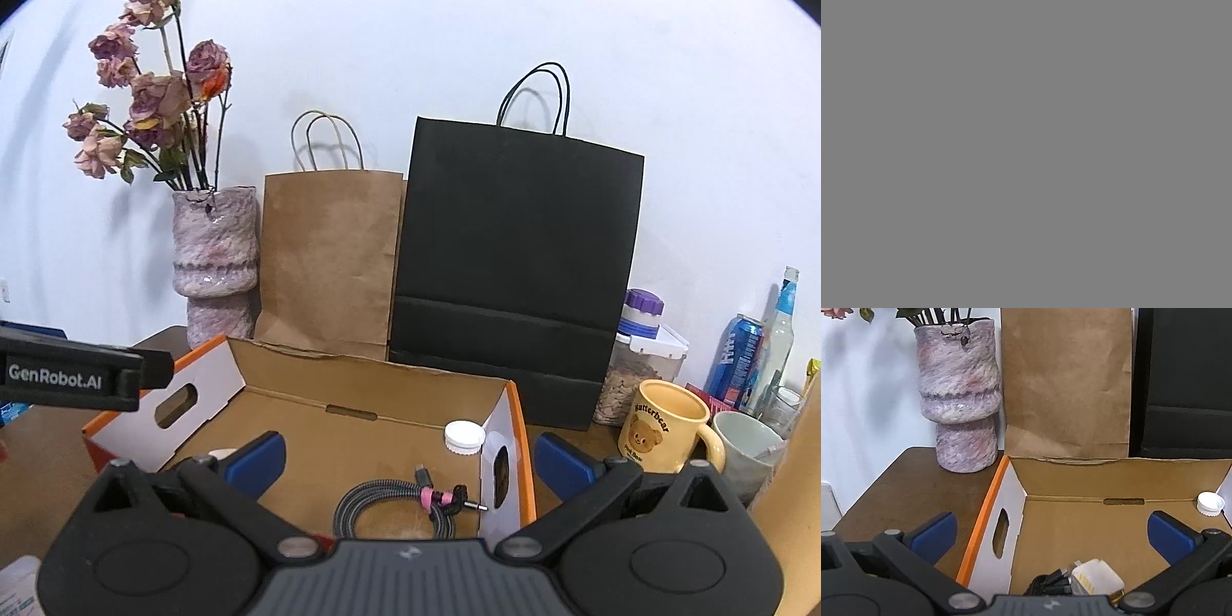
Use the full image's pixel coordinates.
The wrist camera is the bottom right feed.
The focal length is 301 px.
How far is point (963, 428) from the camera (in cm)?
45.3
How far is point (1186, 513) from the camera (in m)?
0.382
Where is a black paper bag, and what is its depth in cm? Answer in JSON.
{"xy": [1210, 373], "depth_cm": 38.3}
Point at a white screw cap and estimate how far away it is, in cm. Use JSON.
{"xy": [1210, 503], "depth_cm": 37.5}
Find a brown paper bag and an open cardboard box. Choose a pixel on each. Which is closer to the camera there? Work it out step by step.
Brown paper bag: at (1066, 380), depth ≈ 45.1 cm
Open cardboard box: at (1095, 470), depth ≈ 39.6 cm
Compare the depths: 39.6 < 45.1
Closer to the camera: open cardboard box
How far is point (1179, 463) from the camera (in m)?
0.384
